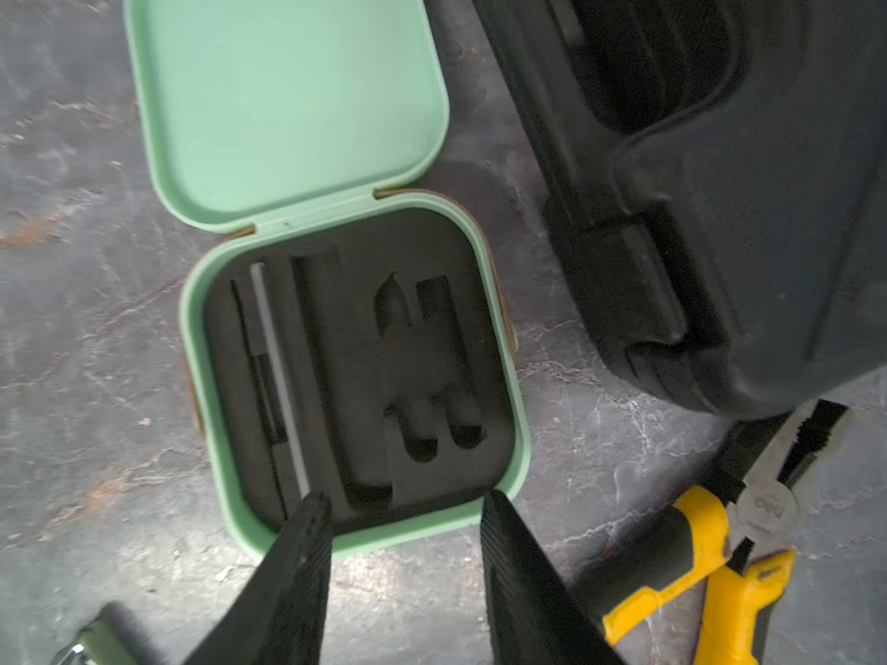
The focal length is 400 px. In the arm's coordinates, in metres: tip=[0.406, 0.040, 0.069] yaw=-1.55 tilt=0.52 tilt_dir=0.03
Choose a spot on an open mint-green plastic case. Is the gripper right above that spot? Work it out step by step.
Open mint-green plastic case: at (285, 74)
Going straight down, the gripper lands at: (409, 460)
Offset right in the image: about -0.047 m
Offset up in the image: about 0.131 m
Image right, in the arm's axes = (cos(yaw), sin(yaw)) = (cos(-1.55), sin(-1.55)) = (0.021, -1.000)
Image up, in the arm's axes = (-sin(yaw), cos(yaw)) = (1.000, 0.021)
Move = offset right * image right + offset up * image up = -0.047 * (0.021, -1.000) + 0.131 * (1.000, 0.021) = (0.130, 0.050) m
Target = tip + move = (0.406, 0.040) + (0.130, 0.050) = (0.536, 0.090) m
Distance to move = sqrt(0.130^2 + 0.050^2) = 0.139 m
Lined up (within 0.02 m)? 0.139 >= 0.02, so no
